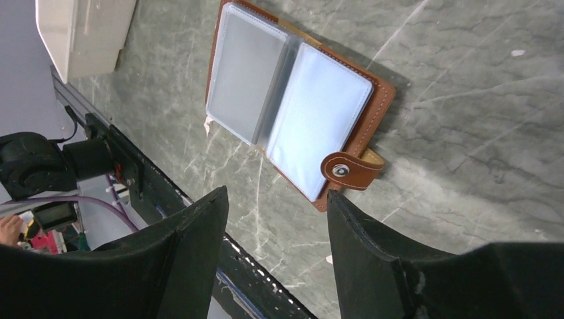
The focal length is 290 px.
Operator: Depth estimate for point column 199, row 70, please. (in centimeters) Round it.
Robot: 28 centimeters.
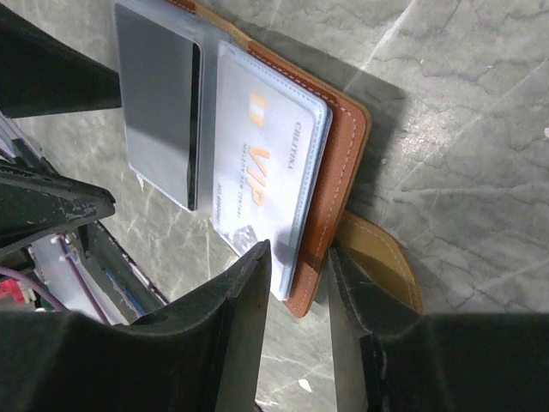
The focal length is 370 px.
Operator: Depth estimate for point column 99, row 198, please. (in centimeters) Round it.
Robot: 16 centimeters.
